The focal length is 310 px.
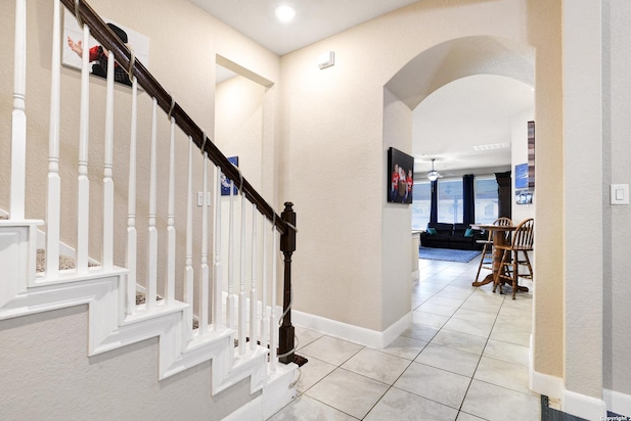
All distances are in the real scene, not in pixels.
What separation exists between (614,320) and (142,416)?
7.97 feet

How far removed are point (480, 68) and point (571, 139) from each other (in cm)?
127

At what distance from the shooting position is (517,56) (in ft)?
7.67

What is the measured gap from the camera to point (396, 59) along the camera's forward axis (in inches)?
99.7

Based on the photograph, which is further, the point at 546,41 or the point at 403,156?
the point at 403,156

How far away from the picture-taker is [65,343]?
1.00m

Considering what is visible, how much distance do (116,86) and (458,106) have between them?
4.53m

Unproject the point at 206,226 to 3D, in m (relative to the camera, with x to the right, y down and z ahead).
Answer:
(-0.51, 0.07, 1.42)

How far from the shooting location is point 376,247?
2.62 m

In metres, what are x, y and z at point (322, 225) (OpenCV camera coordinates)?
(0.07, 0.14, 2.95)

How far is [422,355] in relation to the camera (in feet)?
8.01

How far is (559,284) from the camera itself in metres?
1.92

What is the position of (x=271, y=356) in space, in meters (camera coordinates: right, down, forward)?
(-0.26, 0.85, 1.79)

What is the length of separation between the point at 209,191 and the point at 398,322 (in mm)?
2119

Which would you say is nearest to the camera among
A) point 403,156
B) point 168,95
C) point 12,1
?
point 168,95

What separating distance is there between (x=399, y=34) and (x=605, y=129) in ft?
5.23

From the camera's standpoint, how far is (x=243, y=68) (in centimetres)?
294

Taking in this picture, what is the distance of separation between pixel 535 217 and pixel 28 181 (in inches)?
122

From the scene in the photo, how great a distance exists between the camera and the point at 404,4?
248 centimetres

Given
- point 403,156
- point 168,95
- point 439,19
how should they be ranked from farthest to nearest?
point 403,156 → point 439,19 → point 168,95

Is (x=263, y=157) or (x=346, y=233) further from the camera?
(x=263, y=157)

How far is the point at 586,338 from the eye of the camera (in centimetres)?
168

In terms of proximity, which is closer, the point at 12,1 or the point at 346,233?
the point at 12,1
